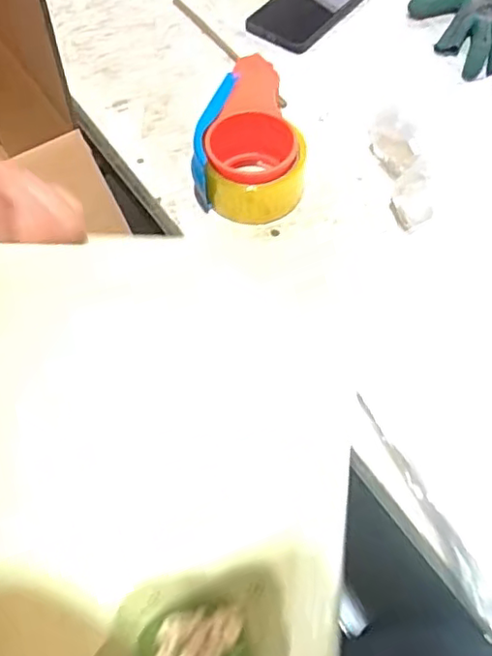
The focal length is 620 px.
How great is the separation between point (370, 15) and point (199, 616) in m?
0.729

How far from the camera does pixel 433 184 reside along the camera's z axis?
1.653 ft

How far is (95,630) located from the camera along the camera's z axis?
0.157 metres

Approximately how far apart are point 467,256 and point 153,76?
378 mm

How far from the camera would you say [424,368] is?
48.0cm

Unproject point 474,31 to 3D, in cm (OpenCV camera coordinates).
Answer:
(25.2, -32.8, 67.5)

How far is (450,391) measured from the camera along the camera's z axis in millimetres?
473

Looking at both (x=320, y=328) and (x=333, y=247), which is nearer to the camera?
(x=320, y=328)

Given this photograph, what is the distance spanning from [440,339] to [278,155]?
20.1 cm

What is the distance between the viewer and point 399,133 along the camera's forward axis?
0.555 meters

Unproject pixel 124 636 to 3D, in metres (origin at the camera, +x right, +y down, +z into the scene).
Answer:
(-0.030, 0.077, 0.156)

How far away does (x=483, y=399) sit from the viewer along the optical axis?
469 millimetres

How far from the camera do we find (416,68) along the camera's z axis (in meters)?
0.675

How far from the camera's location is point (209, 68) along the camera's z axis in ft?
2.130

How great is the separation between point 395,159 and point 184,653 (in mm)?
497

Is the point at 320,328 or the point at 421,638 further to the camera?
the point at 320,328

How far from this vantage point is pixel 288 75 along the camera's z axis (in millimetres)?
647

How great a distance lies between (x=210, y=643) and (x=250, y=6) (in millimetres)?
696

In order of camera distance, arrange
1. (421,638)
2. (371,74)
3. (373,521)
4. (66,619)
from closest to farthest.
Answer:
1. (66,619)
2. (421,638)
3. (373,521)
4. (371,74)

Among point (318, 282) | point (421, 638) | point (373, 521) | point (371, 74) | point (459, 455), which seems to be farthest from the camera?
point (371, 74)

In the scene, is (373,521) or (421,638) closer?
(421,638)

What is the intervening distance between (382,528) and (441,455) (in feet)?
0.463

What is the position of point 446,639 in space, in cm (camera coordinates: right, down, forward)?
(11.4, 17.6, 35.3)
